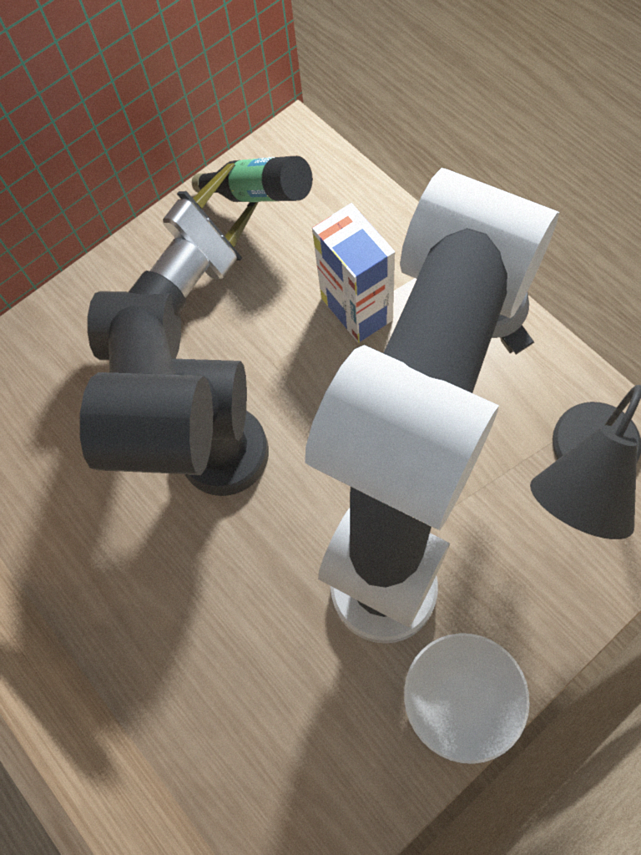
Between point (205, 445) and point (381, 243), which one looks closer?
point (205, 445)

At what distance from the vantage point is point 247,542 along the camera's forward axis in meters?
1.096

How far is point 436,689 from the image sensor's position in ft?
3.298

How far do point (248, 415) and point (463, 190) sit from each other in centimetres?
50.3

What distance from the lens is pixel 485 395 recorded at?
1.152 m

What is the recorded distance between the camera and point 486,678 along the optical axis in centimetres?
100.5

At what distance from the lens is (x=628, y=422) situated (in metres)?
0.844

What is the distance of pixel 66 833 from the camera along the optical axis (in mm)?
651

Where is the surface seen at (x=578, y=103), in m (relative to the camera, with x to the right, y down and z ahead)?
(0.694, -0.871, 2.199)

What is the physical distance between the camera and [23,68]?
3.235ft

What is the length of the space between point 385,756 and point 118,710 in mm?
335

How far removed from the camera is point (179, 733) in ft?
3.318

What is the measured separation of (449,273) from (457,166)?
5.233ft

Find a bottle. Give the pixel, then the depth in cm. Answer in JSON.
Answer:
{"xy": [262, 179], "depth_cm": 113.5}

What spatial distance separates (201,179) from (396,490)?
2.746ft

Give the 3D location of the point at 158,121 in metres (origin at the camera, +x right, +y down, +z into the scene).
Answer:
(-0.237, -0.447, 1.197)

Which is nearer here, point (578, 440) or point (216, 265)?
point (578, 440)

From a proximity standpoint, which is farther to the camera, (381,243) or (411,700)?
(381,243)
